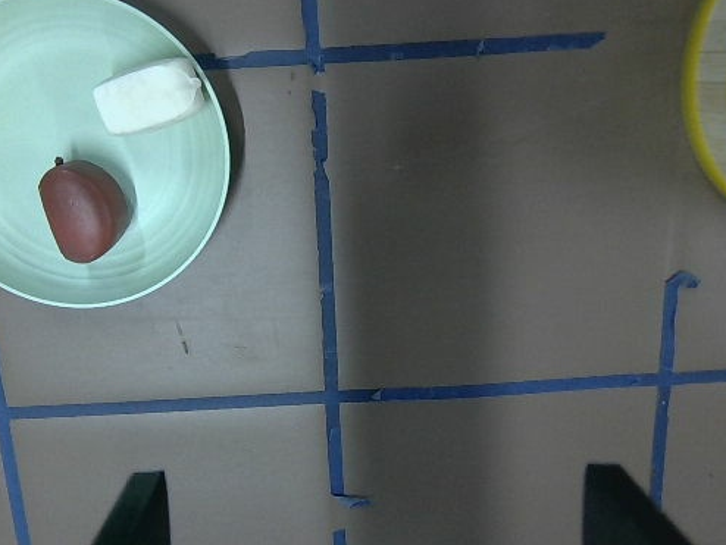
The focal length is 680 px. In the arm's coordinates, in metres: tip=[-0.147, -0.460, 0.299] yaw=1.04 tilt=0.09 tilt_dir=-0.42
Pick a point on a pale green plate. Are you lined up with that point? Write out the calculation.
Pale green plate: pixel (2, 105)
Spot straight below the gripper: (334, 235)
Offset right in the picture ≈ -0.213 m
Offset up in the picture ≈ 0.092 m
Picture right, in the arm's axes = (cos(yaw), sin(yaw)) = (cos(1.04), sin(1.04)) = (0.506, 0.862)
Picture up, in the arm's axes = (-sin(yaw), cos(yaw)) = (-0.862, 0.506)
Move = offset right × picture right + offset up × picture up = -0.213 × (0.506, 0.862) + 0.092 × (-0.862, 0.506) = (-0.187, -0.137) m
New position = tip + move = (-0.147, -0.460) + (-0.187, -0.137) = (-0.334, -0.597) m
Length of the move = √((-0.187)² + (-0.137)²) = 0.232 m
Lined up (within 0.02 m)? 0.232 ≥ 0.02, so no
